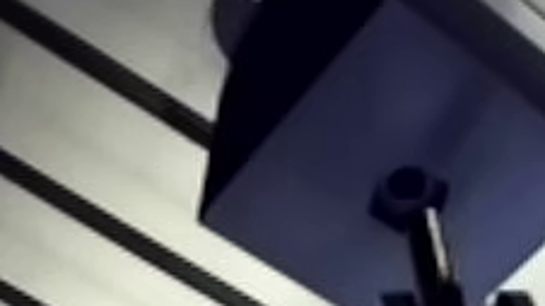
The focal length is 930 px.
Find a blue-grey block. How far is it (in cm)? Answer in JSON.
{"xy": [384, 83], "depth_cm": 20.6}
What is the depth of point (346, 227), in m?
0.228
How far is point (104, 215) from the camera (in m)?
0.319
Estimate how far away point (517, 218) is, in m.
0.226
